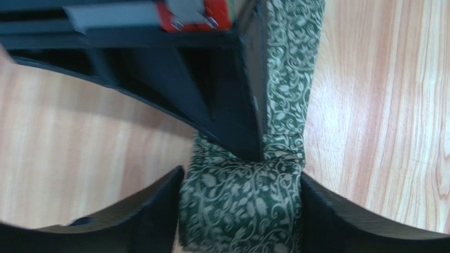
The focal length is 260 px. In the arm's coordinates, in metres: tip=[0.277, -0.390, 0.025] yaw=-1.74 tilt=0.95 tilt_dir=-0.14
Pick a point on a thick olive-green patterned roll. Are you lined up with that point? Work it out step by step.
Thick olive-green patterned roll: pixel (239, 204)
Where the gripper would land if it went straight down: (237, 175)
Error right in the image ≈ 0.003 m
Error up in the image ≈ -0.011 m
Image right, in the arm's axes = (cos(yaw), sin(yaw)) = (cos(-1.74), sin(-1.74)) = (-0.168, -0.986)
Image up, in the arm's axes = (-sin(yaw), cos(yaw)) = (0.986, -0.168)
Move = error right × image right + error up × image up = 0.003 × (-0.168, -0.986) + (-0.011) × (0.986, -0.168) = (-0.011, -0.001) m
New position = tip + move = (0.277, -0.390) + (-0.011, -0.001) = (0.266, -0.391) m
Length of the move = √((-0.011)² + (-0.001)²) = 0.011 m
Lined up (within 0.02 m)? 0.011 < 0.02, so yes
